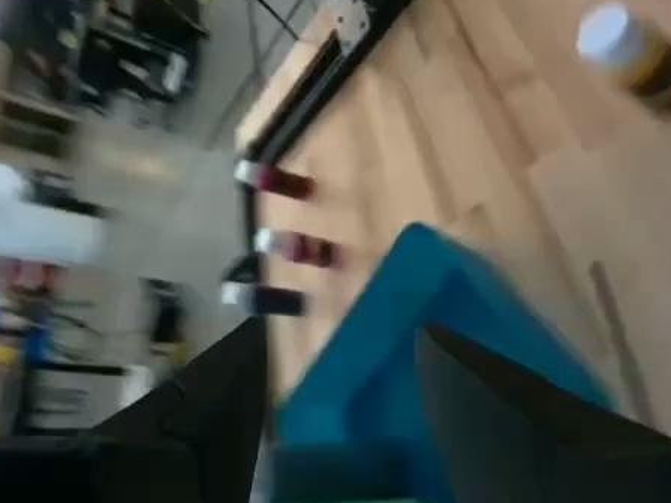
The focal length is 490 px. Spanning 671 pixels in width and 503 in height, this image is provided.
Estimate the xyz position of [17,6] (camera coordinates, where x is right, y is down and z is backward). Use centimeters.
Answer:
(-240.0, -184.9, -345.1)

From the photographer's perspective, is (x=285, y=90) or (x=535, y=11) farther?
(x=285, y=90)

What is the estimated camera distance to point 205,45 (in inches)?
164.54

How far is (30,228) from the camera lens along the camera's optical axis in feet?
14.74

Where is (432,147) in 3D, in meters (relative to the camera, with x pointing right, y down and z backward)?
(0.093, -0.102, -0.484)

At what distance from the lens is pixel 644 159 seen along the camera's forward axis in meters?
0.33

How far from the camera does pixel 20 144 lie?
4.49 meters

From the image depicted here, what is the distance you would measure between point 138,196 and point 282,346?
478.5 centimetres

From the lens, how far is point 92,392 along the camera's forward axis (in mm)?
3963

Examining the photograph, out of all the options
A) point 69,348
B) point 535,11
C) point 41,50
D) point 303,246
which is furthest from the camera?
point 41,50

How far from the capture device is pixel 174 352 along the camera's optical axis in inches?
131.27

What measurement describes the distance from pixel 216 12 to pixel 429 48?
167.85 inches

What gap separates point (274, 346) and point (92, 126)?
5085 mm

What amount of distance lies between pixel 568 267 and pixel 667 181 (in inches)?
3.07

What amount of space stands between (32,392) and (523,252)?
3.44 metres

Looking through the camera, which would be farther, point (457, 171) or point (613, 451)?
point (457, 171)

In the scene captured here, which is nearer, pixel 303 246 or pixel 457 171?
pixel 457 171

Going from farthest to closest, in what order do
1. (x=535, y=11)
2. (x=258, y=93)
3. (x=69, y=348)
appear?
(x=69, y=348)
(x=258, y=93)
(x=535, y=11)

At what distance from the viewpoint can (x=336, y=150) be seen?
2.036 ft

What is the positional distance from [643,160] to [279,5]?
3.25m

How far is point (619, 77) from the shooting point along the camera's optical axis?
27.6 centimetres

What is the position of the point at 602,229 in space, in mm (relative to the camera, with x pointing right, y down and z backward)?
(178, -14, -338)

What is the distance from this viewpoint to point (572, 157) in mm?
365
